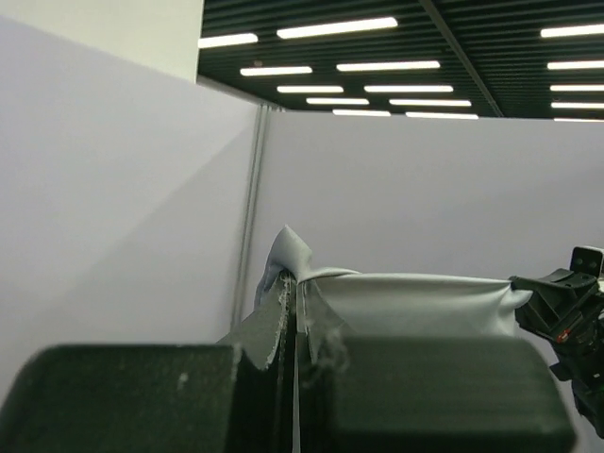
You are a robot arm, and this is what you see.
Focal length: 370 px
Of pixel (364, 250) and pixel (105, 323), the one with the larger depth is pixel (364, 250).
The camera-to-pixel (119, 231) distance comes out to 880mm.
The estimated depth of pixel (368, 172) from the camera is 1054mm.
